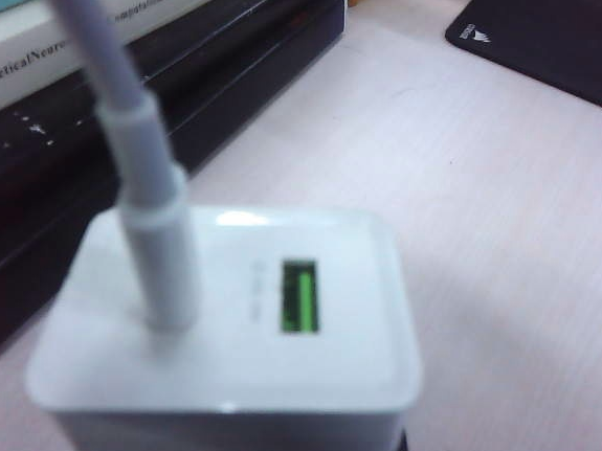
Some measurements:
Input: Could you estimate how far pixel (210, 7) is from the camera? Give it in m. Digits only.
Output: 0.21
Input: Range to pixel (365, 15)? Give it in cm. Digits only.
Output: 33
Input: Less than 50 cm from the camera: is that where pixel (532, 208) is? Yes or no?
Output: Yes
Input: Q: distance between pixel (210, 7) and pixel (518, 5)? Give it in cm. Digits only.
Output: 29
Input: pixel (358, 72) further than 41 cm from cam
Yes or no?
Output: No
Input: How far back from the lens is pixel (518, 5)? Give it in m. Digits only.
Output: 0.38
